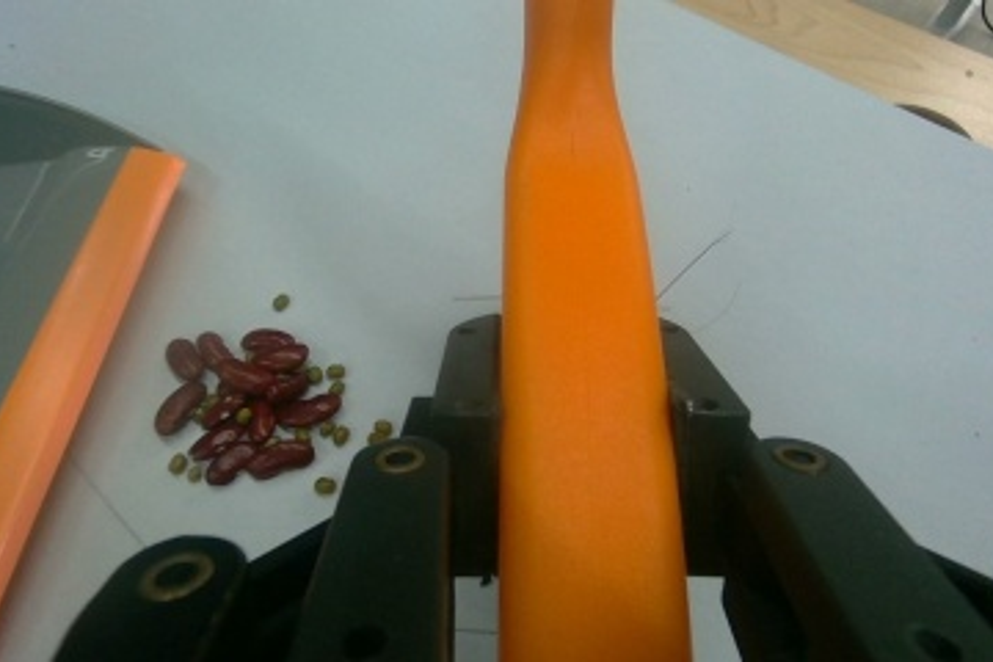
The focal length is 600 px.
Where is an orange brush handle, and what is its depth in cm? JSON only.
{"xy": [588, 517], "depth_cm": 7.3}
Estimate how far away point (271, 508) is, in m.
0.159
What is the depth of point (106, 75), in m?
0.248
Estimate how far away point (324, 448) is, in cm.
16.7
